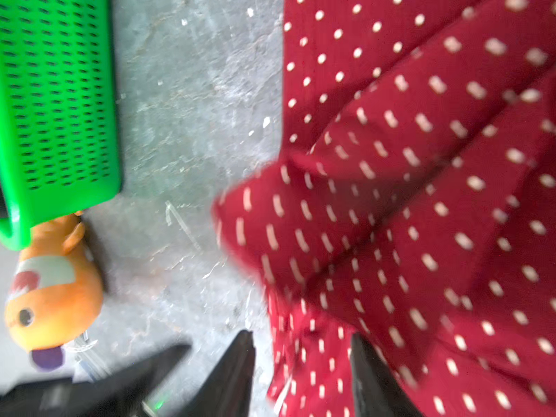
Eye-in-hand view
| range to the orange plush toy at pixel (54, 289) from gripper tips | 15.7in |
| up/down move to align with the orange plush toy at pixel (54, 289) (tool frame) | 5.5in down |
